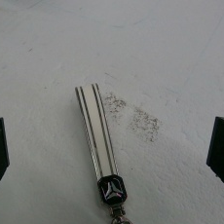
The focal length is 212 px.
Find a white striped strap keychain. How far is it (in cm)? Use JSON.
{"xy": [95, 133], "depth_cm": 14.5}
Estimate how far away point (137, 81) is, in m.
0.184
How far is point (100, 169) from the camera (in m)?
0.135
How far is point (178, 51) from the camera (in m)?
0.202
